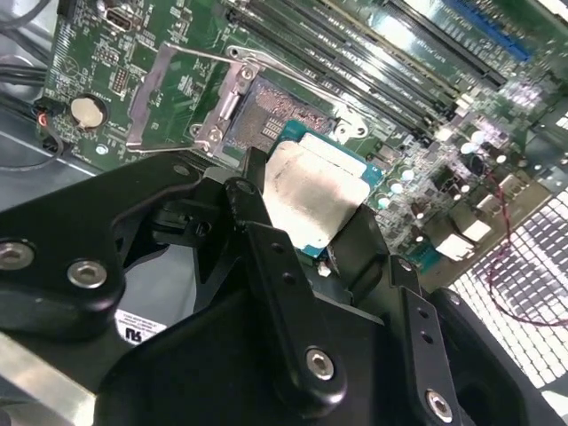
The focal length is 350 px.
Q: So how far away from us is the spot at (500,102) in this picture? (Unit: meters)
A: 0.223 m
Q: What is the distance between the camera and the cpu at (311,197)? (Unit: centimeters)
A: 14.8 cm
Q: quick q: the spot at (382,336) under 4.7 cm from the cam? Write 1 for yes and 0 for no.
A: 0
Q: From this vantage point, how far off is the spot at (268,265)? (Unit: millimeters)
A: 81 mm
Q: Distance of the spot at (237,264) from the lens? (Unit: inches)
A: 3.6 in
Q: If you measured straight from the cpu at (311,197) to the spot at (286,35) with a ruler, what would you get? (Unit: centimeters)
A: 11.0 cm
